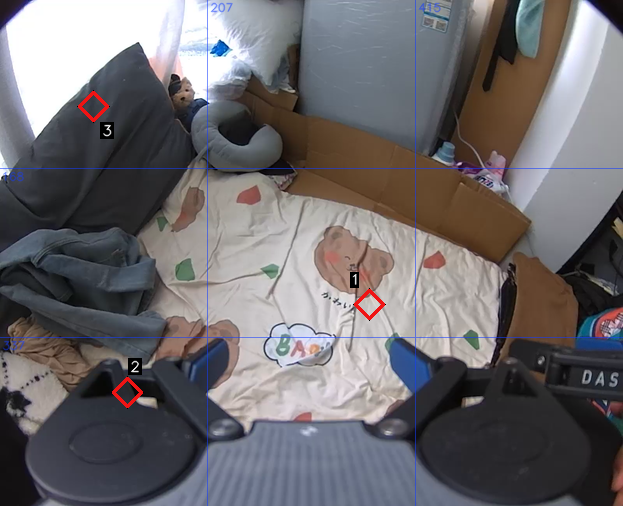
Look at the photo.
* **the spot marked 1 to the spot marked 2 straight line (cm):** 64.6
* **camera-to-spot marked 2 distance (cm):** 6.5
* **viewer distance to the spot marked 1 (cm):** 68.1
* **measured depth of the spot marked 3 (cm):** 45.6
